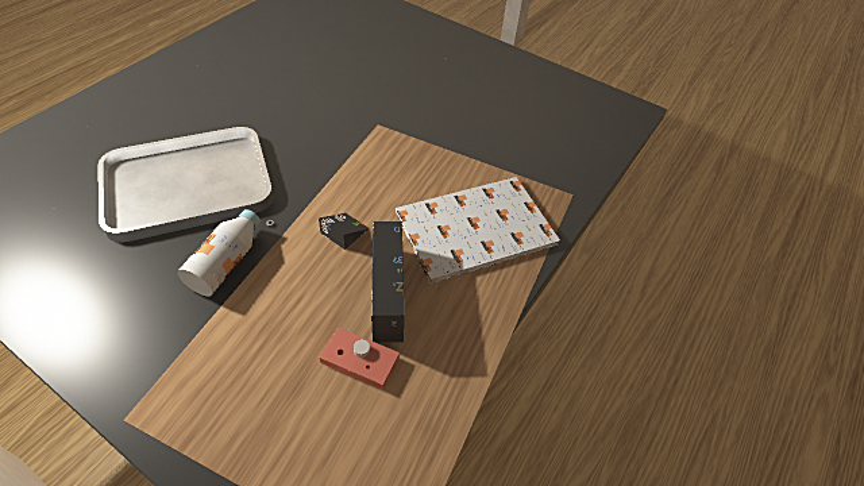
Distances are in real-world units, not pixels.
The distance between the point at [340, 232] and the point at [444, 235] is 15.8 centimeters.
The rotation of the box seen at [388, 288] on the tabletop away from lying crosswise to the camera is 87 degrees.
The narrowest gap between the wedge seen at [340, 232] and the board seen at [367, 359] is 14.2 centimeters.
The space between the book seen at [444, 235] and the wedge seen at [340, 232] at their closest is 4.9 centimeters.
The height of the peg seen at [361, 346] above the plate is 1.0 centimeters.
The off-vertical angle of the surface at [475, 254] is 90 degrees.
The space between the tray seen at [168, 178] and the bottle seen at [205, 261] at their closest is 2.2 centimeters.
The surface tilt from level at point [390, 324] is 90 degrees.
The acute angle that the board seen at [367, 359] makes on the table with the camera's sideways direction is 23 degrees.
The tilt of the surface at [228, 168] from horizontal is 0 degrees.
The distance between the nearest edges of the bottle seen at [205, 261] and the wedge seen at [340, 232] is 8.7 centimeters.
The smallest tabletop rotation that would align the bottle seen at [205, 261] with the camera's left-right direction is 67 degrees.
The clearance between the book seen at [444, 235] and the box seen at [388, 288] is 1.8 centimeters.
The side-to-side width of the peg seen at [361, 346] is 2.1 centimeters.
